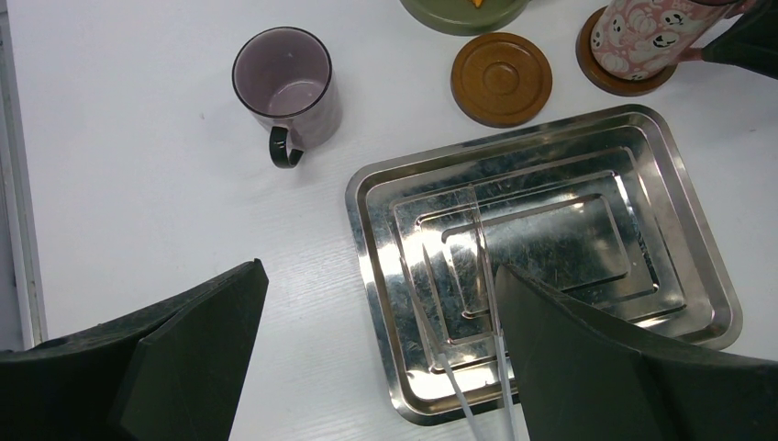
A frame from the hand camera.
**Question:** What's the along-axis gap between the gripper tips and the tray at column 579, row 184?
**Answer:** 21.4 cm

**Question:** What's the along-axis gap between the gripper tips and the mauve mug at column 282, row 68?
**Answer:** 28.8 cm

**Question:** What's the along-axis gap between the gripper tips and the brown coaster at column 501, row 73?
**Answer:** 32.1 cm

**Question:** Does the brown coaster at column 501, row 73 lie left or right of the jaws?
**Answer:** Right

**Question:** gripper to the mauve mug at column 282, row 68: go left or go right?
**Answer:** Left

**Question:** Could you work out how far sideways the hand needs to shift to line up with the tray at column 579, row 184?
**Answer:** 19.5 cm to the right

